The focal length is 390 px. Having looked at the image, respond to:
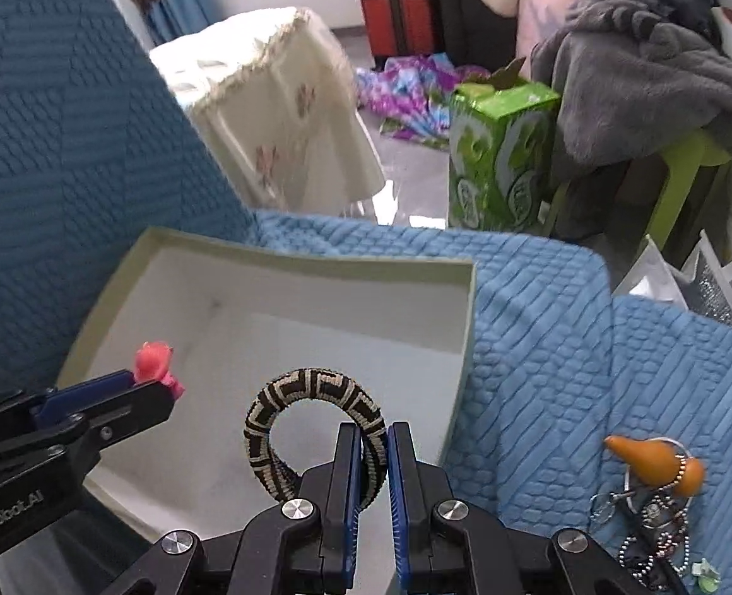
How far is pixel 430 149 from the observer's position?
1032mm

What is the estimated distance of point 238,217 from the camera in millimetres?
373

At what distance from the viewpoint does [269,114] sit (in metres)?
0.460

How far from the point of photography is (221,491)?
0.240m

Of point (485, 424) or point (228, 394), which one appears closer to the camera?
point (485, 424)

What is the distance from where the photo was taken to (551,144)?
2.145 ft

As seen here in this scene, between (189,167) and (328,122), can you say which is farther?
(328,122)

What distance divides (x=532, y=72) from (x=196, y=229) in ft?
2.224

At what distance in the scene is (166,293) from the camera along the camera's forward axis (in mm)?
279

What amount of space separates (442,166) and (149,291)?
2.901 ft

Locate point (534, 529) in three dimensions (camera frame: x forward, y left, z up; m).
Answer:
(0.190, -0.104, -0.140)

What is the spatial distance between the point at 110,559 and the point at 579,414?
1.150 ft

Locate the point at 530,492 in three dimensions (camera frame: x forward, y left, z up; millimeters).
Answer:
(203, -103, -119)

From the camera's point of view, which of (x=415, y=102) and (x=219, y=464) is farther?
(x=415, y=102)

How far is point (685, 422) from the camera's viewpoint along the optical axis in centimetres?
20.0

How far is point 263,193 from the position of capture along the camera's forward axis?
0.454 meters

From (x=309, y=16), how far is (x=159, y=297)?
52.8cm

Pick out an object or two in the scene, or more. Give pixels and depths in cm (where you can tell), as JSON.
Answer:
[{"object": "orange gourd-shaped pendant", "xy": [655, 465], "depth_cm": 17.3}, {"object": "clip", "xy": [154, 364], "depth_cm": 15.9}, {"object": "bangle", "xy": [308, 406]}]
